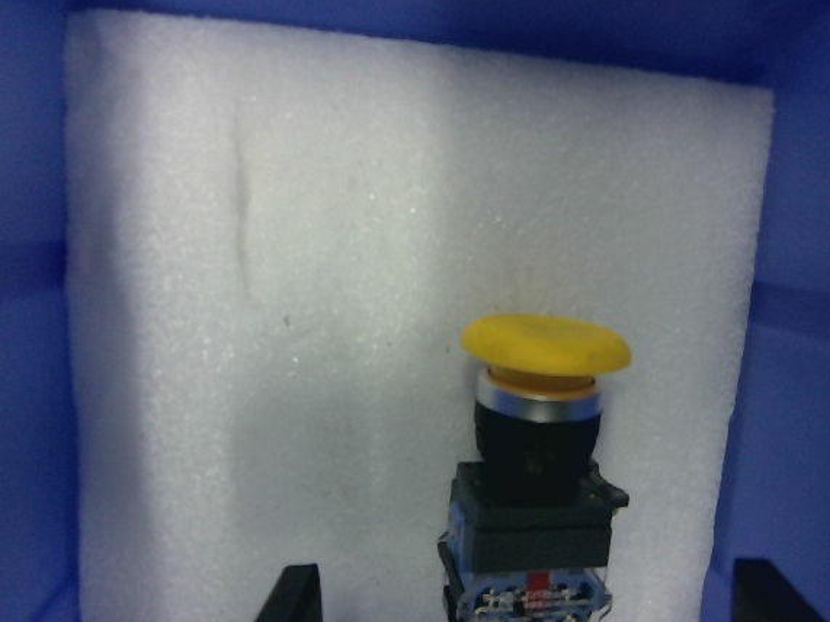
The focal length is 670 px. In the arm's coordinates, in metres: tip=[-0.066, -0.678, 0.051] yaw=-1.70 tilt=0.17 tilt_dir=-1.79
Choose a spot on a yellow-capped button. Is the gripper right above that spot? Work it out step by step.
Yellow-capped button: pixel (554, 346)
Going straight down, the gripper lands at: (521, 579)
Error right in the image: about 0.006 m
Error up in the image: about 0.058 m
Image right, in the arm's axes = (cos(yaw), sin(yaw)) = (cos(-1.70), sin(-1.70)) = (-0.129, -0.992)
Image up, in the arm's axes = (-sin(yaw), cos(yaw)) = (0.992, -0.129)
Move = error right * image right + error up * image up = 0.006 * (-0.129, -0.992) + 0.058 * (0.992, -0.129) = (0.057, -0.013) m
Target = tip + move = (-0.066, -0.678) + (0.057, -0.013) = (-0.009, -0.691) m
Distance to move = sqrt(0.057^2 + (-0.013)^2) = 0.058 m
Lined up (within 0.02 m)? 0.058 >= 0.02, so no
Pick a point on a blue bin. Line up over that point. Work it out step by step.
Blue bin: pixel (829, 452)
Going straight down, the gripper lands at: (521, 579)
Error right in the image: about 0.069 m
Error up in the image: about 0.031 m
Image right, in the arm's axes = (cos(yaw), sin(yaw)) = (cos(-1.70), sin(-1.70)) = (-0.129, -0.992)
Image up, in the arm's axes = (-sin(yaw), cos(yaw)) = (0.992, -0.129)
Move = error right * image right + error up * image up = 0.069 * (-0.129, -0.992) + 0.031 * (0.992, -0.129) = (0.022, -0.072) m
Target = tip + move = (-0.066, -0.678) + (0.022, -0.072) = (-0.044, -0.750) m
Distance to move = sqrt(0.022^2 + (-0.072)^2) = 0.075 m
Lined up to begin with (within 0.02 m)? 0.075 >= 0.02, so no
